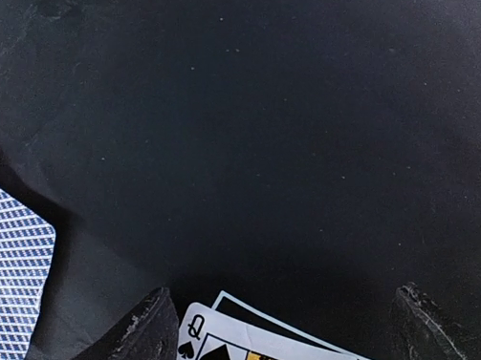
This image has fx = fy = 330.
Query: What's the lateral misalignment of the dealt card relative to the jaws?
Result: 2.3 cm to the left.
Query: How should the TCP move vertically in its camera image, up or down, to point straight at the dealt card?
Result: Down.
